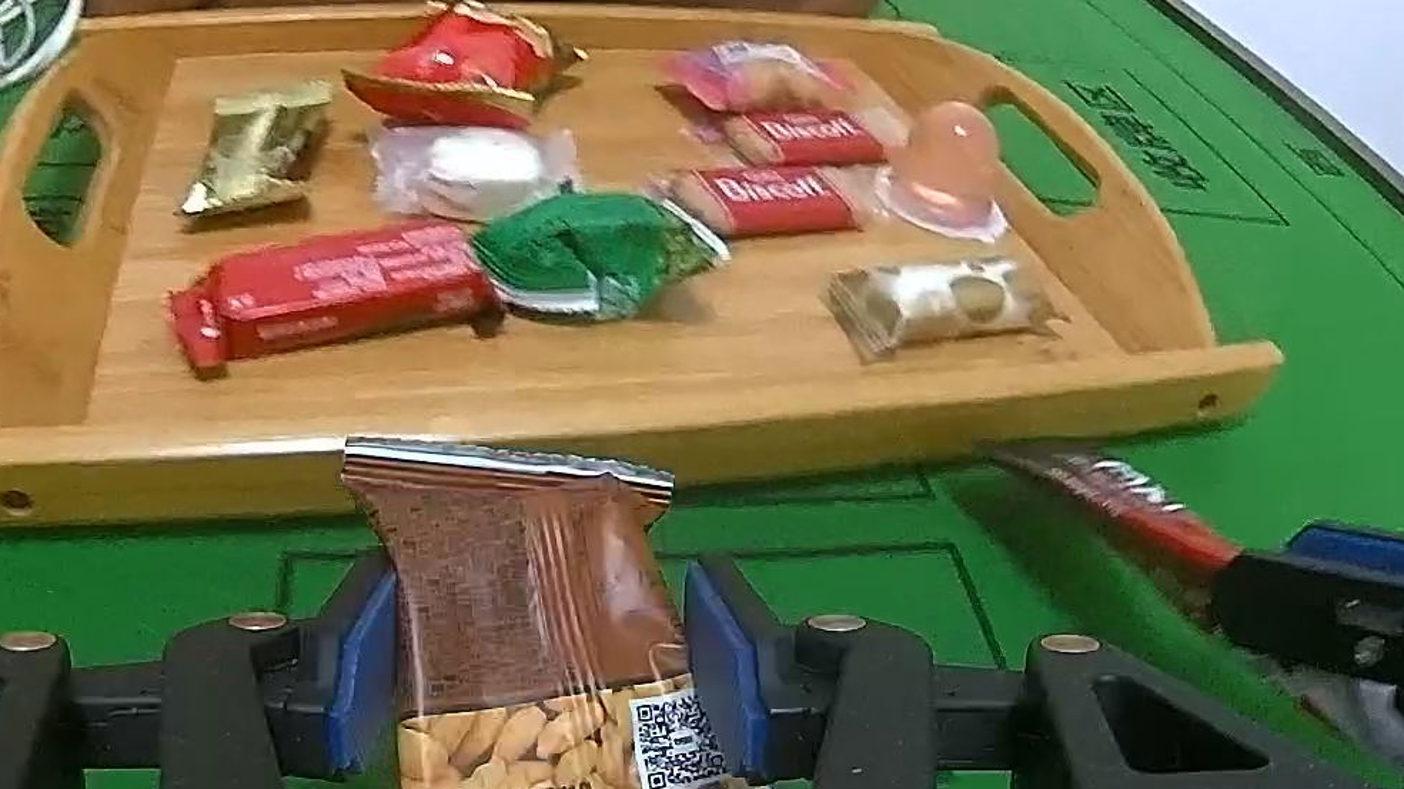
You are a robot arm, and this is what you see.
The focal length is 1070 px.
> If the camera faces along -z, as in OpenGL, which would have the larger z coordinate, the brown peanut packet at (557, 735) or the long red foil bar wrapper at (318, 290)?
the brown peanut packet
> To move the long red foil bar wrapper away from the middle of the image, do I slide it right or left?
left
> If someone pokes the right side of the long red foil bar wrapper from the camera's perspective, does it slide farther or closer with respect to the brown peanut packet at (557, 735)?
farther
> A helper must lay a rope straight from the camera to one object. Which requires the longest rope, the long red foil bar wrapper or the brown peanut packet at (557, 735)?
the long red foil bar wrapper
